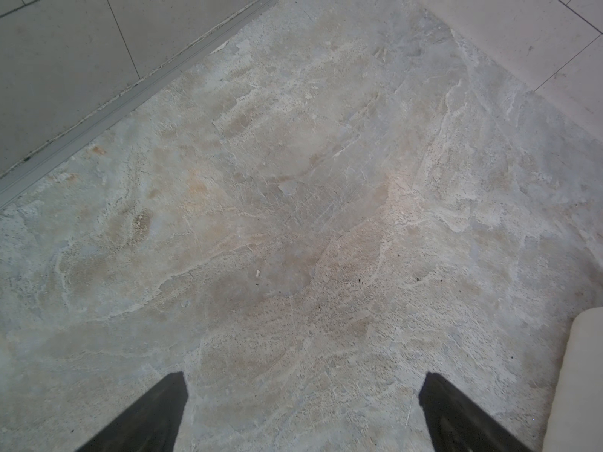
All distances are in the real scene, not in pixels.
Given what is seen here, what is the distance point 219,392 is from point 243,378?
1.6 cm

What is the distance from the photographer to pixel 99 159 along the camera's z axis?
0.20 metres

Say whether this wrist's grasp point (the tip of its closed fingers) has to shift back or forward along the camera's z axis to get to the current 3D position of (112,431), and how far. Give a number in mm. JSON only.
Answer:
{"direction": "back", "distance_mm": 31}

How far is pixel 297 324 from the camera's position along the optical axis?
19.2 centimetres

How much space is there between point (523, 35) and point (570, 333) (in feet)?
1.15

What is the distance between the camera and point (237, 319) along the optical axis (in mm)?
185

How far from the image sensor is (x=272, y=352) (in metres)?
0.18

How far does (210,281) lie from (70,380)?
0.09 m

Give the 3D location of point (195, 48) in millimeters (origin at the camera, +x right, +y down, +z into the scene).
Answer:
(-105, -165, 259)

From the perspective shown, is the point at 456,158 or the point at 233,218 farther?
the point at 456,158

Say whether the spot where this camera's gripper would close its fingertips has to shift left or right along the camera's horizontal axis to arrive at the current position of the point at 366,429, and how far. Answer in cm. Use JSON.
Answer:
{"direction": "right", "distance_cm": 4.4}

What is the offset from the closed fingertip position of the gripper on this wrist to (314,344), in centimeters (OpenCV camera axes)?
(0.8, 3.1, 9.7)

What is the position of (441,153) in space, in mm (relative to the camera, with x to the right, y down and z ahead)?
(157, -76, 279)

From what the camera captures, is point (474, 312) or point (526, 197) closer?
point (474, 312)

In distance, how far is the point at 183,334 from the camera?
6.92 inches

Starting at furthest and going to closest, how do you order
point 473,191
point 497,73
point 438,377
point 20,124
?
point 497,73, point 473,191, point 20,124, point 438,377

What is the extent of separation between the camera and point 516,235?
0.26 meters

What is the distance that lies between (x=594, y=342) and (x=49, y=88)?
492 millimetres

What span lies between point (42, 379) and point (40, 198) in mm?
113

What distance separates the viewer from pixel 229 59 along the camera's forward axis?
0.859 feet

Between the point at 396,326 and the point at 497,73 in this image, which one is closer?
the point at 396,326

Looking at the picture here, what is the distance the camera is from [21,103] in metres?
0.20

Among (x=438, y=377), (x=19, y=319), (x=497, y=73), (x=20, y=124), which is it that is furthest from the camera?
(x=497, y=73)

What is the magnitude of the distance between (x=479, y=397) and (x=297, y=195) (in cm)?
21.9

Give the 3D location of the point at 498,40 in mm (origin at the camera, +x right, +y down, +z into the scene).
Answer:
(274, -242, 347)

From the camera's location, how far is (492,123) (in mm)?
315

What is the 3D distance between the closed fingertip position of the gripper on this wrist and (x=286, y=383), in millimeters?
100
